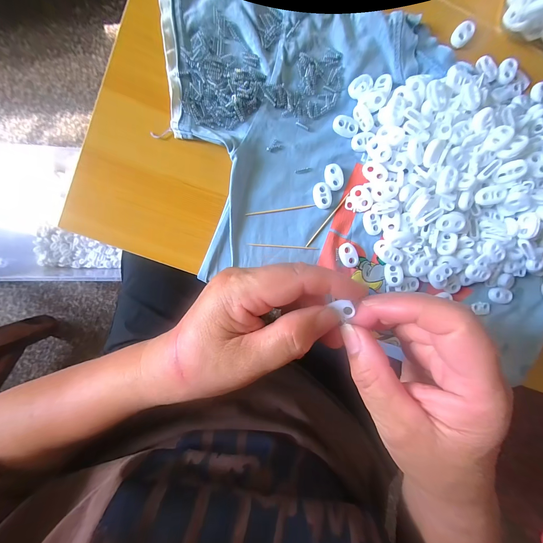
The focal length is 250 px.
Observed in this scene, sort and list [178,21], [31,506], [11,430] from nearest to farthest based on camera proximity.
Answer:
[31,506] < [11,430] < [178,21]

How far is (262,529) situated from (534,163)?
1.105 feet

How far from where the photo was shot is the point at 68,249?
26.97 inches

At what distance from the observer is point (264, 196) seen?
0.722ft

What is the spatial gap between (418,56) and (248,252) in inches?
8.92

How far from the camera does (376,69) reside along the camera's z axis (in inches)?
8.68

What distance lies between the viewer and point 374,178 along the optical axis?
0.222m

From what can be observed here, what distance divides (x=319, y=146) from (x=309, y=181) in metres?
0.030

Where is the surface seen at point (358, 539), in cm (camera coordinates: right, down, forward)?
(5.9, 18.2, 17.3)

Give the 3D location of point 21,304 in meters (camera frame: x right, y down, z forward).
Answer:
(-0.707, 0.094, 0.720)

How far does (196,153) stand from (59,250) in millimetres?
690

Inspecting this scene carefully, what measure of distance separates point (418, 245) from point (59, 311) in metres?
0.901

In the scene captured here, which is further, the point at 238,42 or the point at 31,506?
the point at 238,42

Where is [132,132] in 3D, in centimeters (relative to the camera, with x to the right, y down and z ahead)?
(-11.3, -11.4, 20.8)

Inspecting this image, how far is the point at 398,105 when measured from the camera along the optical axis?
206mm

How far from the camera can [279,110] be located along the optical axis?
215 mm

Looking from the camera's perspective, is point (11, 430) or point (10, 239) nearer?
point (11, 430)

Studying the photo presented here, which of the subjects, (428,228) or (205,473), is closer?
(205,473)

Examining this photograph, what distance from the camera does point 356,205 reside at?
0.226 m

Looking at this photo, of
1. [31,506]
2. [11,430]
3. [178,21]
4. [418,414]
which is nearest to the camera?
[418,414]

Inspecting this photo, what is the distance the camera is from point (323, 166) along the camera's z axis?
222 millimetres

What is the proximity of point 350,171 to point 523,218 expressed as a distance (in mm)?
154

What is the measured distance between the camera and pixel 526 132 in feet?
0.704
